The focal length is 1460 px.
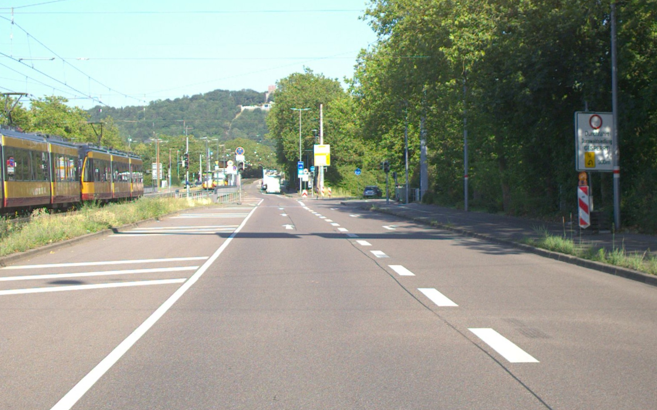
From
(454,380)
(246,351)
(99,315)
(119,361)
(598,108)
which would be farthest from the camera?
(598,108)

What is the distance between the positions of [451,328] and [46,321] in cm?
432

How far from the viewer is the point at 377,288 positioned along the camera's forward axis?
20.8m

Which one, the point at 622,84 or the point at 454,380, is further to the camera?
the point at 622,84

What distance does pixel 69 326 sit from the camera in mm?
15044

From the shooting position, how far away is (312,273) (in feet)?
79.0

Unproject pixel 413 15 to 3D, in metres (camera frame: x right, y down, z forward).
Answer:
(4.08, -9.05, 70.05)

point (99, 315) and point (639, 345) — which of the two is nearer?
point (639, 345)

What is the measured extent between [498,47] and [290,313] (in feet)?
95.8

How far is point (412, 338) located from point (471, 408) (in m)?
4.38

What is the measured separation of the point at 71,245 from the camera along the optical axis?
31586 millimetres

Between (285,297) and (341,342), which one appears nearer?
(341,342)

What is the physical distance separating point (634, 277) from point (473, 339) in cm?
1015

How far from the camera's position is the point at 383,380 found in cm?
1120

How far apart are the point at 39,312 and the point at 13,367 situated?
4860 mm

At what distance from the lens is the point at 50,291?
19425 millimetres

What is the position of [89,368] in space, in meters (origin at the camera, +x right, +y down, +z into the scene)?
(-1.93, 1.31, 11.77)

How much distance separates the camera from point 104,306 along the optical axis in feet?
57.6

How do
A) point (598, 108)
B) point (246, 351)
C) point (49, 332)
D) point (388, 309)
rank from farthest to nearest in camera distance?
point (598, 108), point (388, 309), point (49, 332), point (246, 351)

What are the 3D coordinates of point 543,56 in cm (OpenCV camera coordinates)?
(634, -436, 4305)

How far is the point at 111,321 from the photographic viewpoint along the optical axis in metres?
15.7

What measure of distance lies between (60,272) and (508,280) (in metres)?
7.13

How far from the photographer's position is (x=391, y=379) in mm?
11298
